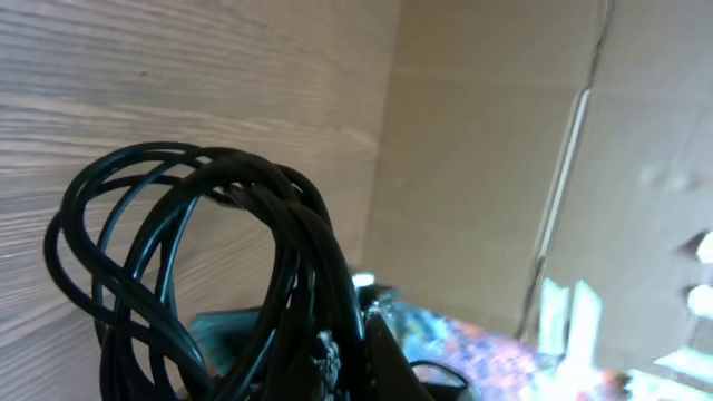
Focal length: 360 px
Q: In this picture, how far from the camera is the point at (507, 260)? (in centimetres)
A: around 87.1 cm
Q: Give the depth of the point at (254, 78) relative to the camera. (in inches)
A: around 18.1 in
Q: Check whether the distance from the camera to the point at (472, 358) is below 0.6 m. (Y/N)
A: N
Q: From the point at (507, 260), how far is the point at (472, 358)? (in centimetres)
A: around 29.7 cm
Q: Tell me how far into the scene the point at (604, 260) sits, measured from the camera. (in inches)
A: around 31.1 in
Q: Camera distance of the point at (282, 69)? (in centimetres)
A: around 50.9 cm
